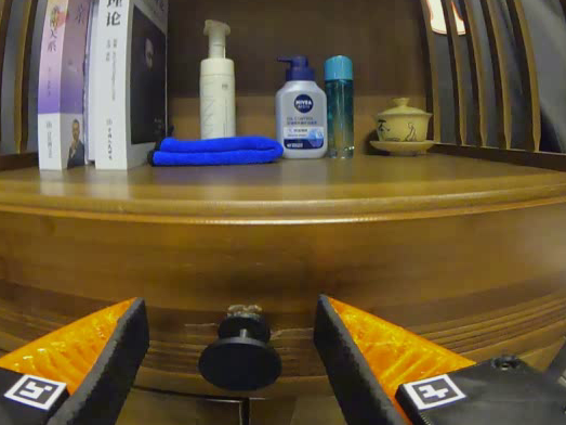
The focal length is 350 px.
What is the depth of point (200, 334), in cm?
17.6
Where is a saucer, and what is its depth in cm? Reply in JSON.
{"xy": [400, 147], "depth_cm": 41.8}
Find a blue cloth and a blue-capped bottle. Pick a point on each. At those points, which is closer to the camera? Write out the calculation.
Blue cloth: at (233, 151), depth: about 36.9 cm
Blue-capped bottle: at (339, 64), depth: about 41.0 cm
Depths: 36.9 < 41.0
Answer: blue cloth
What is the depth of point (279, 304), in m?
0.17
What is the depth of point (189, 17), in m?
0.51
